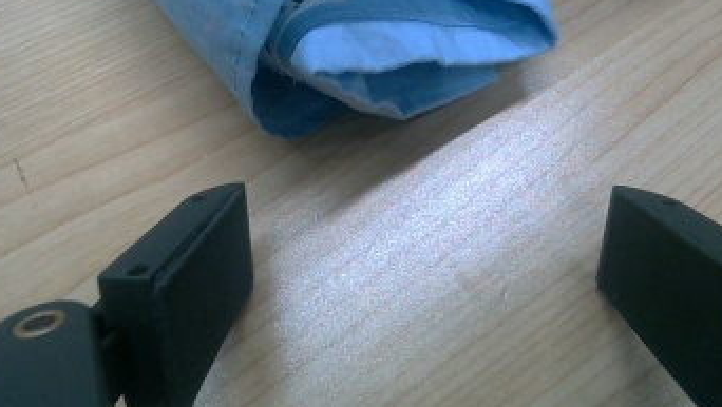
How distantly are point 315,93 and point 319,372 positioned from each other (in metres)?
0.07

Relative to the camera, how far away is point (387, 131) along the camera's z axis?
0.400 ft

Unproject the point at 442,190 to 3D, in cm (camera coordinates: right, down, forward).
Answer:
(2.0, -0.3, 11.3)

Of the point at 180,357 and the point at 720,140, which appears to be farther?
the point at 720,140

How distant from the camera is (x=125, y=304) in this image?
65 millimetres

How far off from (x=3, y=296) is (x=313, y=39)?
3.58 inches

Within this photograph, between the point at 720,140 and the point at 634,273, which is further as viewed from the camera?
the point at 720,140

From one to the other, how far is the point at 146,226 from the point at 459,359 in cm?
7.9

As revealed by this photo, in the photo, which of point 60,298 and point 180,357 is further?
point 60,298

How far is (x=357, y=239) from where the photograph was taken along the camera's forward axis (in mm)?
109

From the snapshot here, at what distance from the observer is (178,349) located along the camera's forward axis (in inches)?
2.72

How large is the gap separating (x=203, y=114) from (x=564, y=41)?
107 millimetres

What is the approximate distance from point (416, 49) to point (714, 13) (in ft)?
0.36

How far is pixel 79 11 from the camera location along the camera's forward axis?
147mm

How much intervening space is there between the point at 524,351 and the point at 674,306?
0.04 m

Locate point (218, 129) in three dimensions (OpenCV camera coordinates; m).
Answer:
(-0.038, -0.020, 0.125)

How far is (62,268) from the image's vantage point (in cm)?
11.0

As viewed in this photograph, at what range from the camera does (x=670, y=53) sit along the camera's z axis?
130 millimetres

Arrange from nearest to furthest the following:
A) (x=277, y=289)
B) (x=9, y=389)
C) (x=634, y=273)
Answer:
1. (x=9, y=389)
2. (x=634, y=273)
3. (x=277, y=289)

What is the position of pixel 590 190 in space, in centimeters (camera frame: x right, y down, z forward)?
(5.7, -0.3, 11.1)

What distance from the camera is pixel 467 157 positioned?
4.62 inches

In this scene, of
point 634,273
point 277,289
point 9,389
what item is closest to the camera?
point 9,389

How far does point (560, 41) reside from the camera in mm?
133
